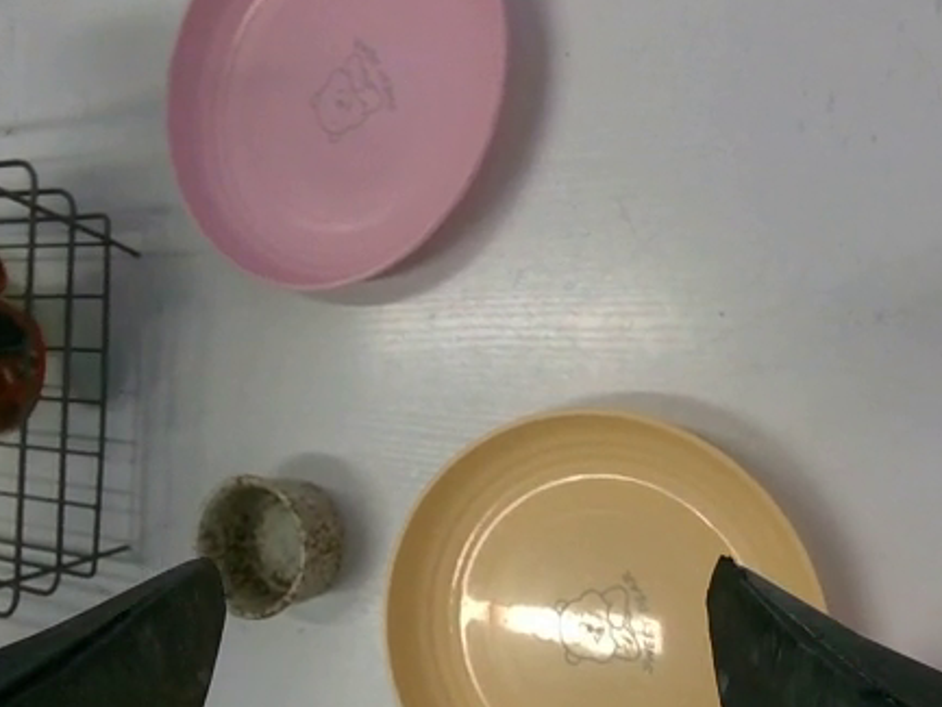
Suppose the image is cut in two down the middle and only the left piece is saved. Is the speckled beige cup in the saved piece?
yes

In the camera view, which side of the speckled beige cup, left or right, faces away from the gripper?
left

